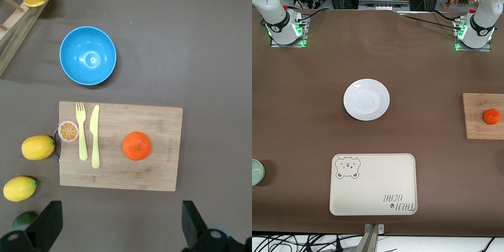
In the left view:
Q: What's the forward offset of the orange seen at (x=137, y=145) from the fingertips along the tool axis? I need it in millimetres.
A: Roughly 332 millimetres
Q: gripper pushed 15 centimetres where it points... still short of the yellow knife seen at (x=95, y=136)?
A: Yes
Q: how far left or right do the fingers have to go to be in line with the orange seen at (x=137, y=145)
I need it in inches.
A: Right: 0.5 inches
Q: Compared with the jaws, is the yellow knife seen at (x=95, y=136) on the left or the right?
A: Left
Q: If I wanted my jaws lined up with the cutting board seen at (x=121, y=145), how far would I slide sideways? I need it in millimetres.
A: Left: 30 millimetres
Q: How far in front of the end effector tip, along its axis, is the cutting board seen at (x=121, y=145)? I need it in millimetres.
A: Roughly 391 millimetres
